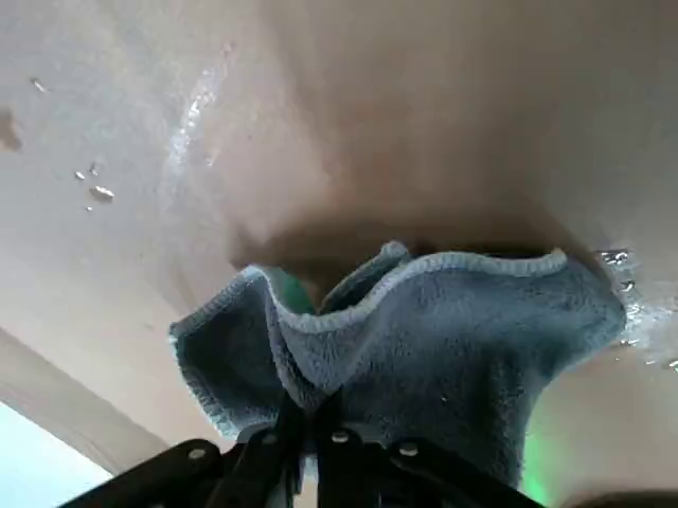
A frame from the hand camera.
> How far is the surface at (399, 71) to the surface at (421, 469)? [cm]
9.9
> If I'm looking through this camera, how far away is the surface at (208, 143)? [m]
0.127
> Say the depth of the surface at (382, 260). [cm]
14.6
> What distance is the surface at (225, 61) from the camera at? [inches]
4.3
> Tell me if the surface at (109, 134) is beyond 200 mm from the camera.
Nope
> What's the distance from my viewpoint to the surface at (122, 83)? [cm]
11.6
